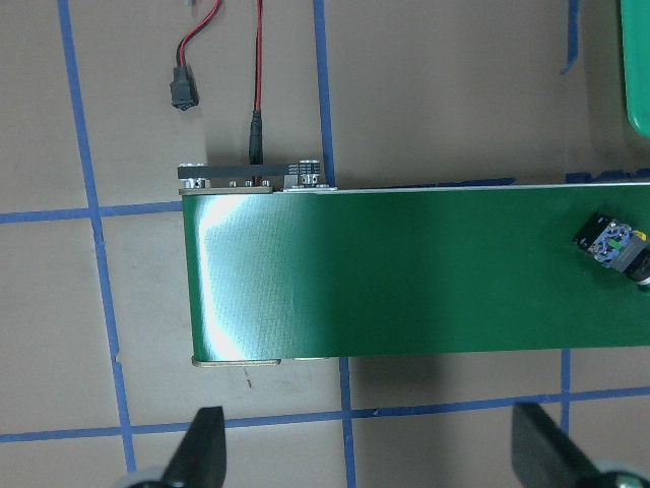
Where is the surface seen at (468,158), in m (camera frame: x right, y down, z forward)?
(0.141, -0.088, 0.471)

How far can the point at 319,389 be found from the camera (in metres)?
0.508

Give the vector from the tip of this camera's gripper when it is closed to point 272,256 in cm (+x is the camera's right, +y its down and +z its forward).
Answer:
(-6.0, -4.8, 24.9)

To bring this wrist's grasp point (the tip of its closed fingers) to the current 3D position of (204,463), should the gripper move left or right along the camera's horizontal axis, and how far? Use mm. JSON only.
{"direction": "left", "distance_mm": 45}

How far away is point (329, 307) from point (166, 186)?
0.205 m

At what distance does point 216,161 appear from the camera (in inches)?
18.34

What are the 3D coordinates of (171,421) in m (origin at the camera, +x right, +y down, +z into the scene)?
(-0.170, 0.190, 0.510)

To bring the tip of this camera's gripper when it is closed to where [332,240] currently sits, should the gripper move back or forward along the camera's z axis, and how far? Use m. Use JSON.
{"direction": "forward", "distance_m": 0.248}

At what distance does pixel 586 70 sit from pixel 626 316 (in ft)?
0.782

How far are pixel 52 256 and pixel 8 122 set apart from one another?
13.6 cm

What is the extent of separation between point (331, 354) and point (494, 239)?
0.575 feet

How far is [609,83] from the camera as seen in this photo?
0.462 meters

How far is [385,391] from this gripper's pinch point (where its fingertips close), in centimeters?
36.7

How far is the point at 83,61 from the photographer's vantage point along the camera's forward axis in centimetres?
44.8

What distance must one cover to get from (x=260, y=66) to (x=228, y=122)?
6.2 centimetres

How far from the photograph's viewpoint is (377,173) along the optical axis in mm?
471

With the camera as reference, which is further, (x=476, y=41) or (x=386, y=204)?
(x=476, y=41)

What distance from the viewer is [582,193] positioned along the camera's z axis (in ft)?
1.331

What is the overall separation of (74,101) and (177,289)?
0.680 feet

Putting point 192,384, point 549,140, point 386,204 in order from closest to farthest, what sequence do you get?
1. point 386,204
2. point 549,140
3. point 192,384

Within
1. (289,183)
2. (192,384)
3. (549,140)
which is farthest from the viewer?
(192,384)

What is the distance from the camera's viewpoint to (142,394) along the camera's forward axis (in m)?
0.505

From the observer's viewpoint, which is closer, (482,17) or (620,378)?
(482,17)

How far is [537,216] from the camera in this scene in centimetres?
40.8

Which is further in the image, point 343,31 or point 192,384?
point 192,384

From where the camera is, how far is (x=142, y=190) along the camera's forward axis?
46.9 centimetres

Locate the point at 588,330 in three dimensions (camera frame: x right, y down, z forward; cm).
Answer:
(23.5, 7.7, 42.4)
